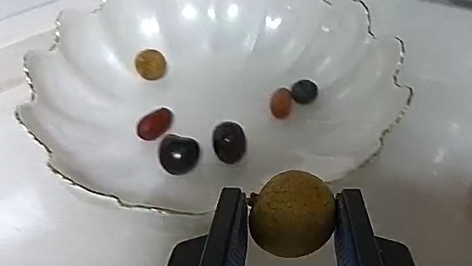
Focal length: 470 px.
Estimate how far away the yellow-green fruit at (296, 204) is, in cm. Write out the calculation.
Physical size ≈ 2.2 cm
Endpoints: (280, 256), (307, 172)
Size in the image = √((307 - 280)² + (256 - 172)²) = 88 px
Depth = focal length · physical size / size in the image = 470 · 2.2 / 88 = 11.8 cm
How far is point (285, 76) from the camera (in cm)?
40.6
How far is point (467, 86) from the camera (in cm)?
42.8
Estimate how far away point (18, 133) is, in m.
0.34
